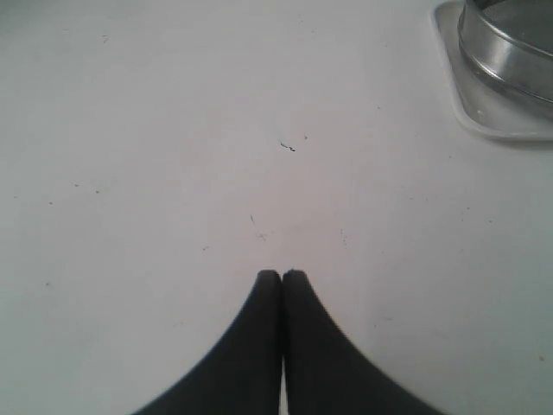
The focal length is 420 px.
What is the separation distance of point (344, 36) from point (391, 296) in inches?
10.59

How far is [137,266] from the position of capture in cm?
25.1

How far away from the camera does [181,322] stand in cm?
22.5

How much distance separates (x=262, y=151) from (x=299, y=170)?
3.4cm

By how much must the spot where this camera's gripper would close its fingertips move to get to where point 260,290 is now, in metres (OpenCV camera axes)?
(-0.005, -0.007, -0.018)

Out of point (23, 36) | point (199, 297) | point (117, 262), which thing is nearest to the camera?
point (199, 297)

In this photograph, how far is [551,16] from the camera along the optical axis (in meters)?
0.36

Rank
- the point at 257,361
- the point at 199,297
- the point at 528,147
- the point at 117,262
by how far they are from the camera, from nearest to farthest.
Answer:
the point at 257,361, the point at 199,297, the point at 117,262, the point at 528,147

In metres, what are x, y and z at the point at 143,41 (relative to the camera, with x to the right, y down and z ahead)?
(-0.133, -0.148, 0.431)

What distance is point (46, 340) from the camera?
0.736ft

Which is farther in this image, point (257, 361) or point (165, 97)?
point (165, 97)

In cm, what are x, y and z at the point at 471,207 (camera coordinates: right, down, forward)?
(12.1, 1.2, 26.4)

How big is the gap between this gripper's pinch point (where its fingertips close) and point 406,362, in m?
0.11

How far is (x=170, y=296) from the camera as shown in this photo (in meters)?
0.23

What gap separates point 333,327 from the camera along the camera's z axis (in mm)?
87

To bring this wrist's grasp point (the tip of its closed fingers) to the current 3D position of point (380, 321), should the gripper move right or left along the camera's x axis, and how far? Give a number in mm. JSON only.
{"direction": "right", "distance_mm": 52}

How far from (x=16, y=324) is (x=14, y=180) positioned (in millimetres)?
121

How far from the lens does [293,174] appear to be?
0.962 ft

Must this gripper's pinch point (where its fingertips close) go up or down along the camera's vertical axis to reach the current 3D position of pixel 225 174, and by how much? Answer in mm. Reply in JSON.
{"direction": "up", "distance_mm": 42}

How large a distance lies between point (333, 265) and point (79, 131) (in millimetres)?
232

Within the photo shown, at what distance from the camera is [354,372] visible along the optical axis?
0.07m

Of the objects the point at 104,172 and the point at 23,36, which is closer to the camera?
the point at 104,172

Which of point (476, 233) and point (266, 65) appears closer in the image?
point (476, 233)

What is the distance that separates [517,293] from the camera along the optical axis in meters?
0.22

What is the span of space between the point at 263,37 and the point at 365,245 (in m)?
0.25

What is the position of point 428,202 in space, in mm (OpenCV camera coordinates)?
(96, 9, 268)
